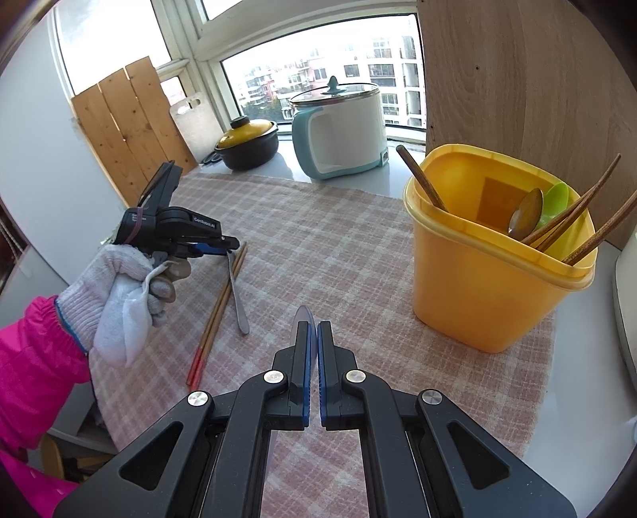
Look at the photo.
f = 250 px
> Say the depth of the spot at (x=426, y=170).
(A) 91.3 cm (B) 16.1 cm (C) 51.2 cm (D) 28.7 cm
B
> Of the two, the yellow utensil bin located at (x=490, y=287) and the checked tablecloth located at (x=327, y=239), which is closest to the camera?
(A) the yellow utensil bin (B) the checked tablecloth
A
> What's the depth of the teal cooker located at (x=339, y=131) in this frame?
(A) 35.8 cm (B) 7.8 cm (C) 16.8 cm (D) 3.7 cm
A
> Calculate the distance from the black pot located at (x=249, y=148) to the yellow utensil bin located at (x=490, y=287).
(A) 53.8 cm (B) 84.7 cm
A
> Who is nearer to the camera, the black pot located at (x=249, y=148) or the spot at (x=331, y=183)?
(A) the spot at (x=331, y=183) (B) the black pot located at (x=249, y=148)
A
> is the spot at (x=351, y=91) nearer to camera compared to the spot at (x=132, y=304)
(A) No (B) Yes
A
